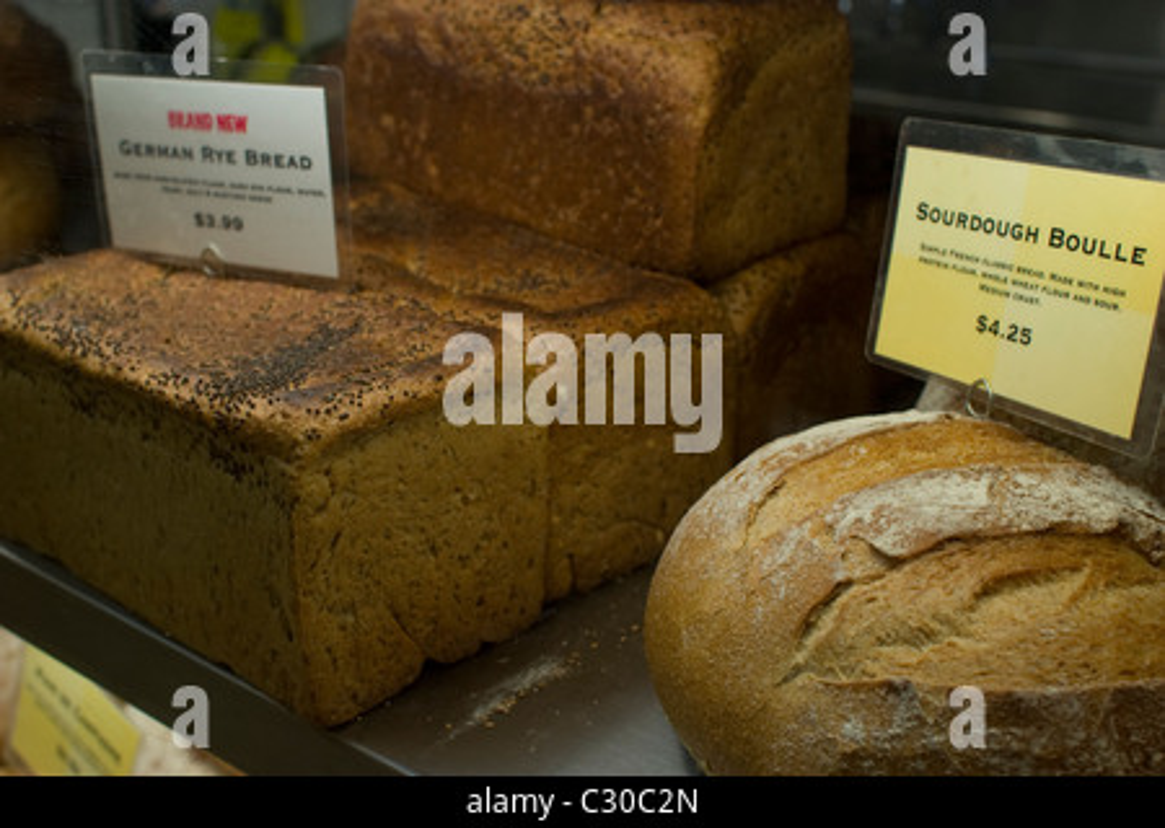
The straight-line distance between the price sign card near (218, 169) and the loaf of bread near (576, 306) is 15.6 centimeters.
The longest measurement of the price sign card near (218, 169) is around 11.1 centimeters.
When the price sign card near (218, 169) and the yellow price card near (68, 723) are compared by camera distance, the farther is the yellow price card.
